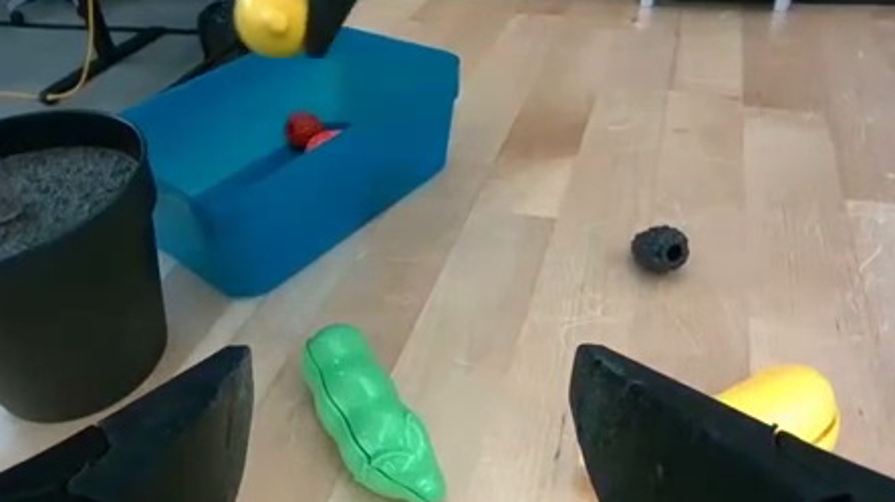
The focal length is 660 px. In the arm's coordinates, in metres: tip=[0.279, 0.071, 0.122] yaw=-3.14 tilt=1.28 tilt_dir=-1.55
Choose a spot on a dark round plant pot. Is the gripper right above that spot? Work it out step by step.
Dark round plant pot: pixel (43, 321)
Where the gripper would land: below the image
Error right in the image: about -0.131 m
Error up in the image: about 0.101 m
Image right, in the arm's axes = (cos(yaw), sin(yaw)) = (cos(-3.14), sin(-3.14)) = (-1.000, -0.002)
Image up, in the arm's axes = (-sin(yaw), cos(yaw)) = (0.002, -1.000)
Move = error right * image right + error up * image up = -0.131 * (-1.000, -0.002) + 0.101 * (0.002, -1.000) = (0.131, -0.101) m
Goal = tip + move = (0.279, 0.071) + (0.131, -0.101) = (0.410, -0.030) m
Length of the move = sqrt(0.131^2 + (-0.101)^2) = 0.165 m
Lined up (within 0.02 m)? 0.165 >= 0.02, so no
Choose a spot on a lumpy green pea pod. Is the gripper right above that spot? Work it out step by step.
Lumpy green pea pod: pixel (375, 430)
Where the gripper would land: below the image
Error right in the image: about -0.013 m
Error up in the image: about 0.074 m
Image right, in the arm's axes = (cos(yaw), sin(yaw)) = (cos(-3.14), sin(-3.14)) = (-1.000, -0.002)
Image up, in the arm's axes = (-sin(yaw), cos(yaw)) = (0.002, -1.000)
Move = error right * image right + error up * image up = -0.013 * (-1.000, -0.002) + 0.074 * (0.002, -1.000) = (0.013, -0.074) m
Goal = tip + move = (0.279, 0.071) + (0.013, -0.074) = (0.292, -0.003) m
Length of the move = sqrt(0.013^2 + (-0.074)^2) = 0.075 m
Lined up (within 0.02 m)? 0.075 >= 0.02, so no
